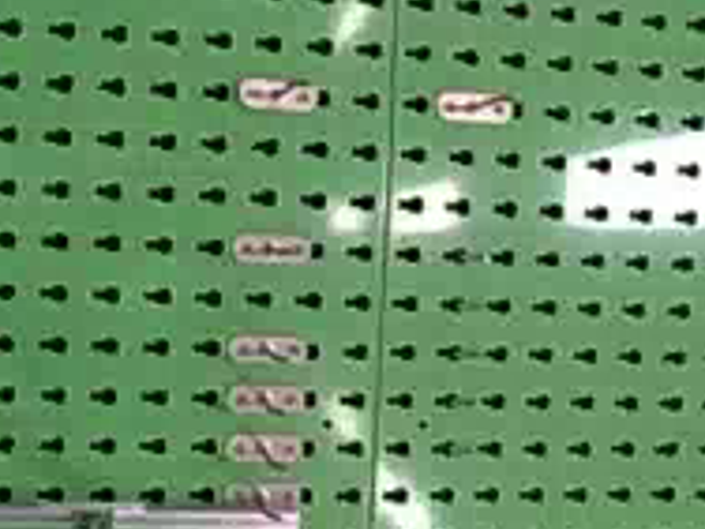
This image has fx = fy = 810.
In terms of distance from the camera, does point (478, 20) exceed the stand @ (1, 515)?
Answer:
yes
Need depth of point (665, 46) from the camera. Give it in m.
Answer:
0.898
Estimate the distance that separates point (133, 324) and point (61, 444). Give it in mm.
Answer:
142
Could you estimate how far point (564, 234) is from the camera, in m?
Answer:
0.879
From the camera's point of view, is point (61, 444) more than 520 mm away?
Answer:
yes
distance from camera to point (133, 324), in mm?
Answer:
774
